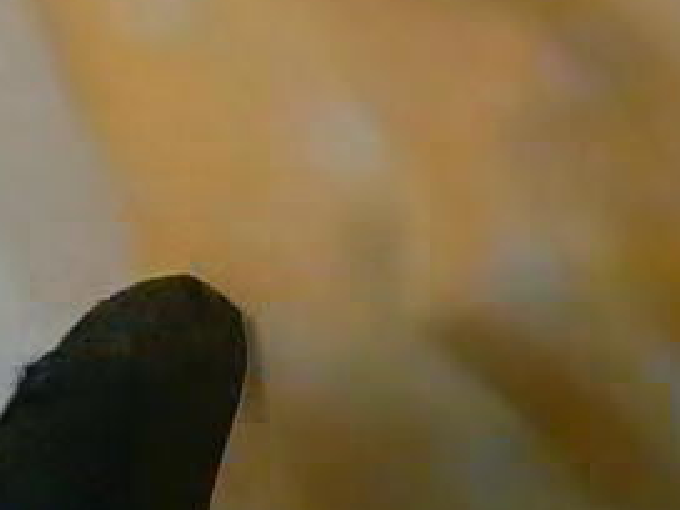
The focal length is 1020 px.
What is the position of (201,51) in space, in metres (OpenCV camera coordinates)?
(-0.015, -0.022, 0.111)

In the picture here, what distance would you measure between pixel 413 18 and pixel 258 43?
0.017 m

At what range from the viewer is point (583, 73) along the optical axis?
0.338 feet

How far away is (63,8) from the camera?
0.120 metres

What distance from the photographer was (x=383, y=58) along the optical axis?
0.107 meters

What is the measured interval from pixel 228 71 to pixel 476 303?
1.42 inches

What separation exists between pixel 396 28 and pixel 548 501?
55 mm

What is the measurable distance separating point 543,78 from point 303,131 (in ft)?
0.084

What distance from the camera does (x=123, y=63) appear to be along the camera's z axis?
115 millimetres

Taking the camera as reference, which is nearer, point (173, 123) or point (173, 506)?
point (173, 506)

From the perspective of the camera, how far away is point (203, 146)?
0.111 m

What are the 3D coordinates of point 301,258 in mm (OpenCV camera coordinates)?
(-4, 1, 108)

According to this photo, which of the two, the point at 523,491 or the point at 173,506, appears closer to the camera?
the point at 173,506

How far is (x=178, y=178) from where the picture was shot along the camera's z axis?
11.2 centimetres

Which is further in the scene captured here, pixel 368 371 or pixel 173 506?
pixel 368 371

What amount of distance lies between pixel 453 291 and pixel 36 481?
50 millimetres

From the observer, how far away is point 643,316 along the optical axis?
0.356ft

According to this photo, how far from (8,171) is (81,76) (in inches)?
1.37

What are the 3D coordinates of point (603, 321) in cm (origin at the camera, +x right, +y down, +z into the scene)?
(2.8, 0.7, 10.8)

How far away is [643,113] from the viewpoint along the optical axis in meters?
0.104

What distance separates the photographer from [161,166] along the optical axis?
4.43 inches
